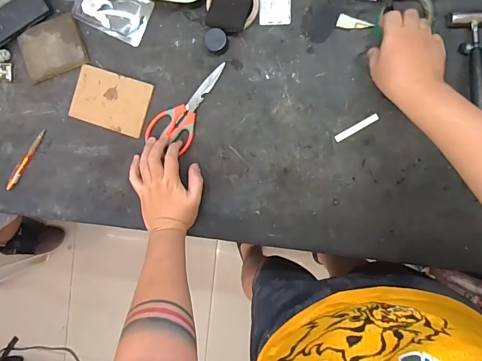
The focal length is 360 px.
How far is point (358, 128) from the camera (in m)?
0.62
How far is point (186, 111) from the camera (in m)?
0.65
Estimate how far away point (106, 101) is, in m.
0.67
